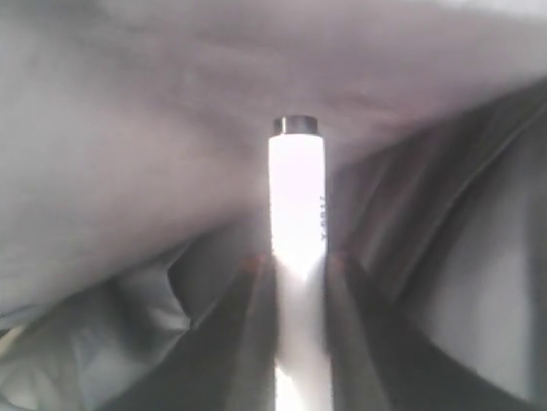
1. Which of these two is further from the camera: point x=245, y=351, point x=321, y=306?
Point x=321, y=306 sits farther back.
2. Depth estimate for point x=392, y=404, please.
It's roughly 6.2 centimetres from the lens.
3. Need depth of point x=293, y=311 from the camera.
It's about 11.0 centimetres away.
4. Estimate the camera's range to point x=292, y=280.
That's 11.0 centimetres.
